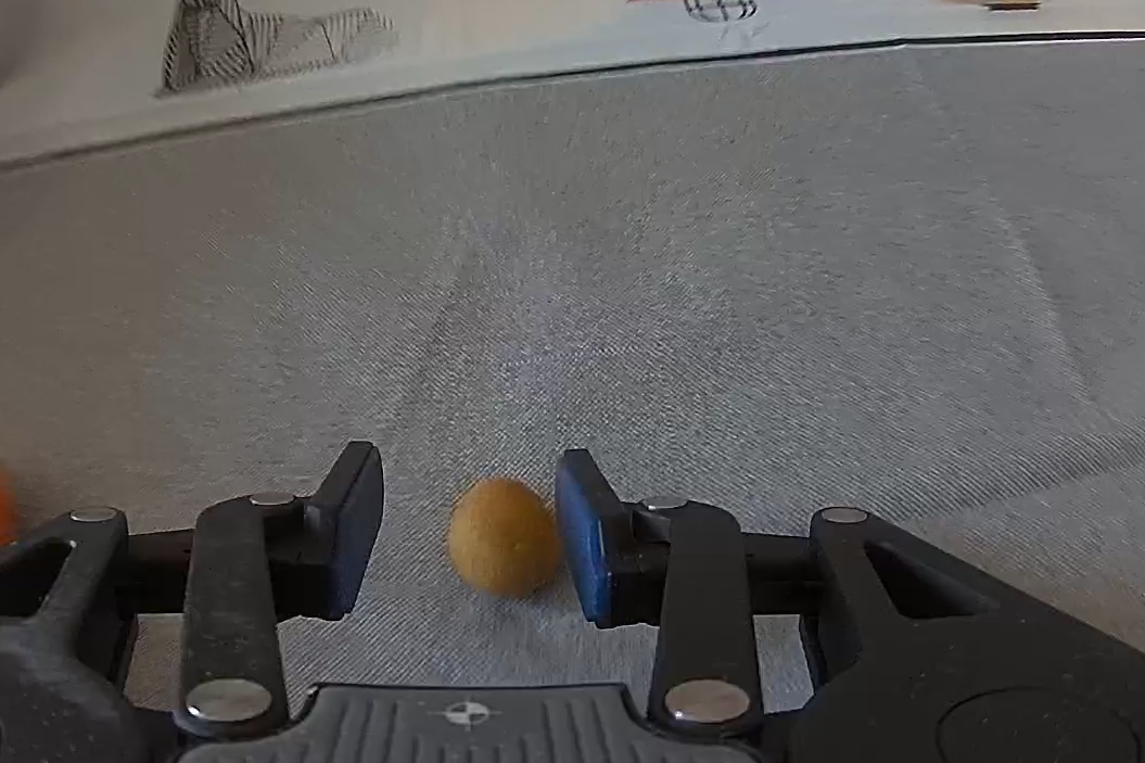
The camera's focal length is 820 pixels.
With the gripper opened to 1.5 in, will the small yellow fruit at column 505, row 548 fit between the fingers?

Yes

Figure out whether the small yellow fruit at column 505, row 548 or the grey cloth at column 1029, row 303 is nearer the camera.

The small yellow fruit is nearer.

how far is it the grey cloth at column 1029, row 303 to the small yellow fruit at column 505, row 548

roughly 0.171 m

